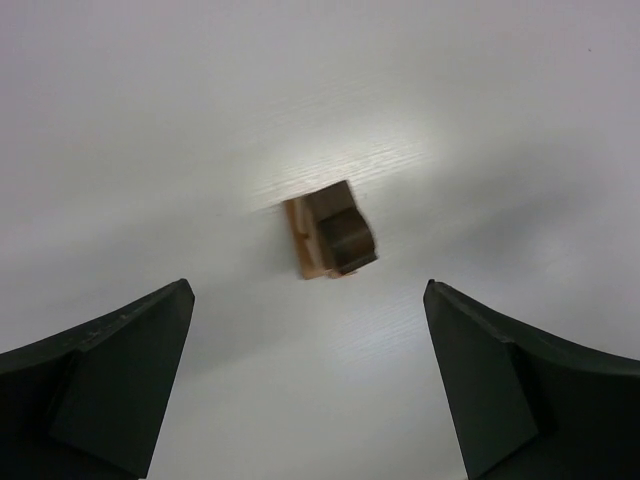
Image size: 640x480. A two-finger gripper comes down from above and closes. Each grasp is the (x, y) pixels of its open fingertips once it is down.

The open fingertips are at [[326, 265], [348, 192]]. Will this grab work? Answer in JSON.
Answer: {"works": false, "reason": "slips"}

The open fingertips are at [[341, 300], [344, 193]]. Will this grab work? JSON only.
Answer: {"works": false, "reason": "slips"}

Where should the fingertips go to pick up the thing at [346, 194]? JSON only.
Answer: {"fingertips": [[301, 242], [372, 216]]}

